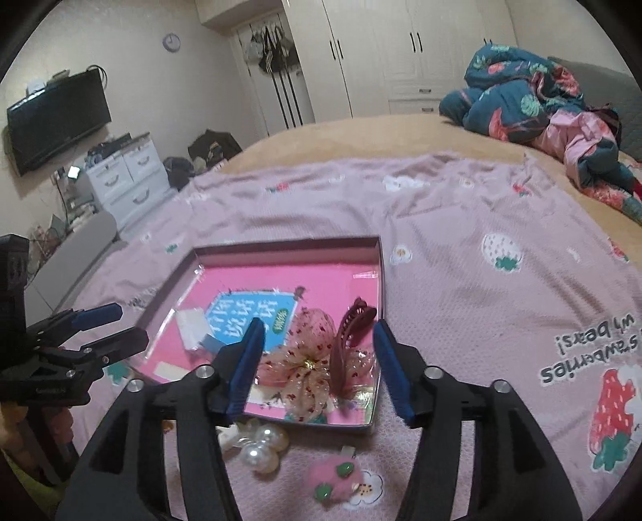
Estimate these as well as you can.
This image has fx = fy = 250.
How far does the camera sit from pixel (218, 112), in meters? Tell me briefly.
The distance from the camera to pixel (218, 112) is 2.259 meters.
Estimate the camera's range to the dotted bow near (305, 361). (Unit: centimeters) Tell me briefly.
The estimated depth of the dotted bow near (305, 361) from the camera is 20.6 centimeters.
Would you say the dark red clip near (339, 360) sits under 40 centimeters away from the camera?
yes
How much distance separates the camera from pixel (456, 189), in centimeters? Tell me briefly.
The z-distance from the camera to pixel (456, 189) is 41.1 centimeters.
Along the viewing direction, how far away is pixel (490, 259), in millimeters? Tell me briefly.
The distance from the camera to pixel (490, 259) is 256 millimeters.
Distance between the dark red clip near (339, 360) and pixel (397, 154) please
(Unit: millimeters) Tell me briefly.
Between the dark red clip near (339, 360) and pixel (397, 154), the distance is 682 millimeters.
